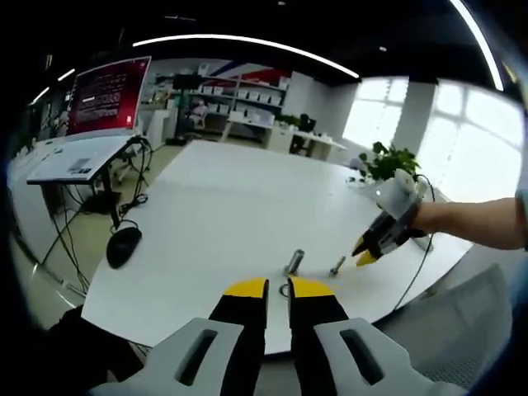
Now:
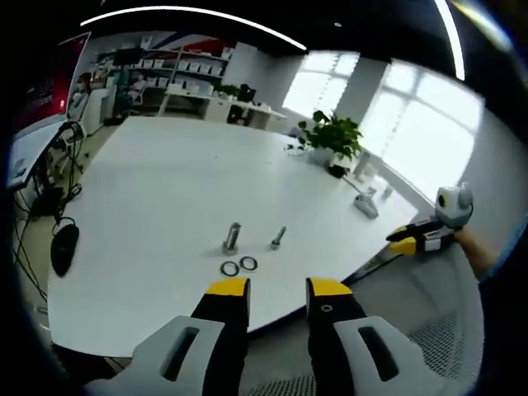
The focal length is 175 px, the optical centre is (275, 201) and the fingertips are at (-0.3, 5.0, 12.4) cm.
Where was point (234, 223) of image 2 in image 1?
[298, 250]
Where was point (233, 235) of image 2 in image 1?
[296, 260]
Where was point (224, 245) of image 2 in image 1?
[286, 269]
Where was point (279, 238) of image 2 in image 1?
[338, 266]
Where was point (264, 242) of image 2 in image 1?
[323, 270]
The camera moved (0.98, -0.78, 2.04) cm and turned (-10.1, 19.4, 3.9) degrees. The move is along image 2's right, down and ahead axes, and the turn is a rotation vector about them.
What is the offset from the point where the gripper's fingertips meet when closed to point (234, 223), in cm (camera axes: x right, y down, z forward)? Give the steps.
Match in image 1: (298, 250)
Lens distortion: small
Corrected for the turn = (298, 250) rotated by (10.1, -19.4, -3.9) degrees = (240, 218)
Shift in x = 240 - 234 = 6 px, too small to triangulate
Depth: about 30.2 cm
Right of the camera: about -7.1 cm
Down from the camera: about 4.0 cm
From the fingertips = (right, down, depth) - fingertips = (-7.1, 4.0, 30.2) - (-0.3, 5.0, 12.4) = (-6.8, -1.0, 17.8) cm
Between the fingers? no
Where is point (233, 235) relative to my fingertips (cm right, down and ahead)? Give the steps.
Match in image 1: (296, 260)
Lens distortion: small
Corrected for the turn = (296, 260) rotated by (10.1, -19.4, -3.9) degrees = (239, 228)
Shift in y = 228 - 235 = -7 px, too small to triangulate
Depth: about 30.5 cm
Right of the camera: about -7.4 cm
Down from the camera: about 6.1 cm
From the fingertips = (right, down, depth) - fingertips = (-7.4, 6.1, 30.5) - (-0.3, 5.0, 12.4) = (-7.1, 1.1, 18.1) cm
Between the fingers? no
